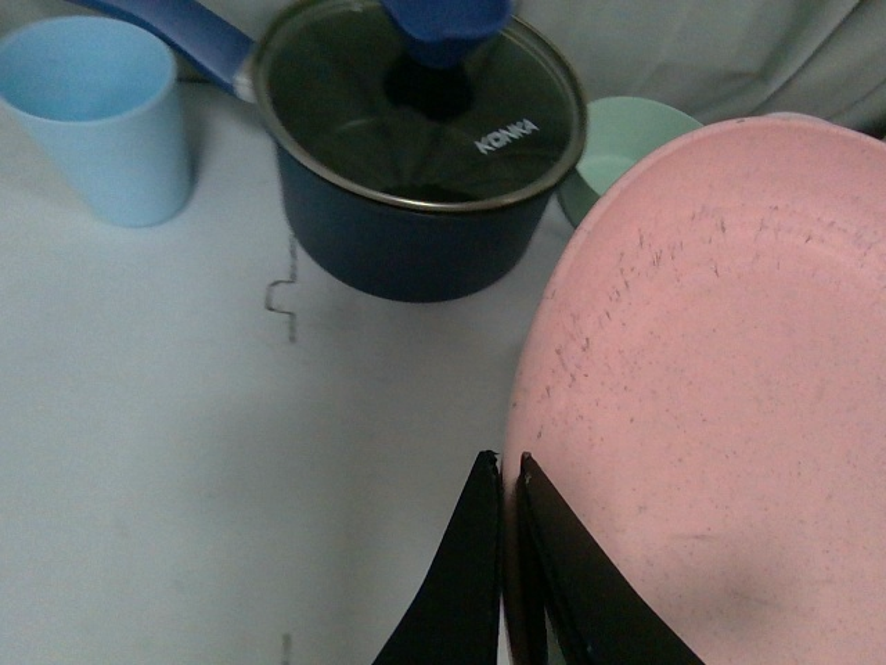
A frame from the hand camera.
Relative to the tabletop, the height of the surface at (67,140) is 2.9in.
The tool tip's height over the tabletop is 6.7in.
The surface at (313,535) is 0.0in above the tabletop.
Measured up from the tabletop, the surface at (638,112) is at 1.5in.
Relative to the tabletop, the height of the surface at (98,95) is 2.2in.
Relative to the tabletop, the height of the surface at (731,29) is 3.5in.
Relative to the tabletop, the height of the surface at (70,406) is 0.0in.
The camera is 10.5in above the tabletop.
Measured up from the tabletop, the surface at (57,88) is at 2.5in.
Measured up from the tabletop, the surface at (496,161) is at 3.6in.
